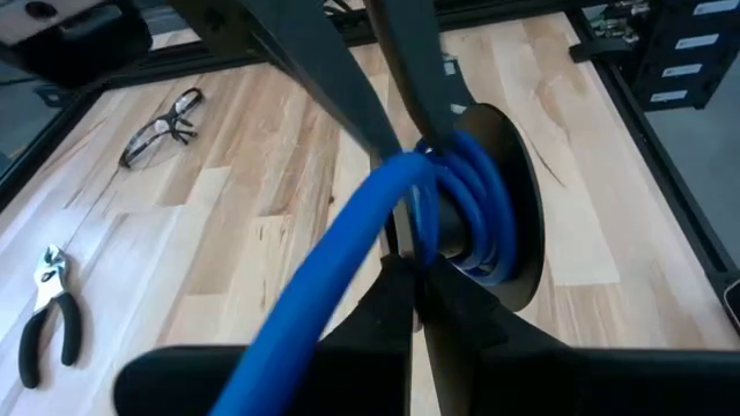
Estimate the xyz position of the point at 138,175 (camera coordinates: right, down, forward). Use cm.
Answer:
(-28.7, -4.4, 45.2)

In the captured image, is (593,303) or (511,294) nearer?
(511,294)

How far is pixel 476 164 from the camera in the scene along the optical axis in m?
0.110

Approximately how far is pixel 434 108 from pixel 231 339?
27.3 centimetres

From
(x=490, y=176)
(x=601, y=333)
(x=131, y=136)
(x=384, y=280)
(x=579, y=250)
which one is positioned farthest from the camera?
(x=131, y=136)

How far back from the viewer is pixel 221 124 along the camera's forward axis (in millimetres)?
483

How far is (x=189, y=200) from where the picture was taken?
40.5 cm

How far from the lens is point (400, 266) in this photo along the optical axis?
3.71 inches

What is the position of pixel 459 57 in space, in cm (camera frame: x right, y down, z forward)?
(10.8, -19.3, 46.6)

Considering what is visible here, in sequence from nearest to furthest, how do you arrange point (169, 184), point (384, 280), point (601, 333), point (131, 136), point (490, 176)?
1. point (384, 280)
2. point (490, 176)
3. point (601, 333)
4. point (169, 184)
5. point (131, 136)

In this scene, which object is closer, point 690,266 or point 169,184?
point 690,266

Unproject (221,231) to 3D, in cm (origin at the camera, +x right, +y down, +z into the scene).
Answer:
(-14.9, 2.0, 36.7)

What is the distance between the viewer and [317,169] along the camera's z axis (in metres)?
0.394

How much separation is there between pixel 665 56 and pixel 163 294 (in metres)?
0.674

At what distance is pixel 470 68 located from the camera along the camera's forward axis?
44.6 centimetres

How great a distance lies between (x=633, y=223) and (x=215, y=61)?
577mm

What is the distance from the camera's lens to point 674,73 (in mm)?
521

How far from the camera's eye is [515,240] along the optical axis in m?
0.109

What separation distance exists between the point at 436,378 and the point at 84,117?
2.294 feet

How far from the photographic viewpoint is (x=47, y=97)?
2373 millimetres

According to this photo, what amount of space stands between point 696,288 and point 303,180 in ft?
1.084

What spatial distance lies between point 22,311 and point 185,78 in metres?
0.384

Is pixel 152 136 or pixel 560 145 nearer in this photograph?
pixel 560 145
